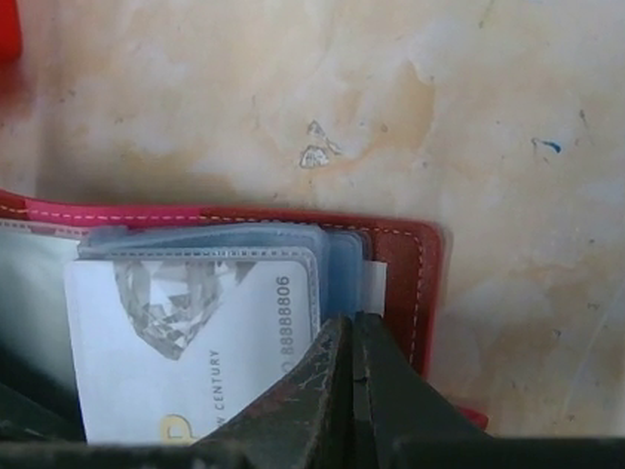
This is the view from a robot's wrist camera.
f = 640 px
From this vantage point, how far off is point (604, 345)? Approx. 0.129 metres
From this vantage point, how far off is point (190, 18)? Approx. 0.183 metres
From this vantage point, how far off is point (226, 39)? Approx. 0.177 metres
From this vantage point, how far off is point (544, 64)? Approx. 0.135 metres
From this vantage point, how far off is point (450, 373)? Approx. 0.146 metres
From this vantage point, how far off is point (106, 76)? Approx. 0.199 metres
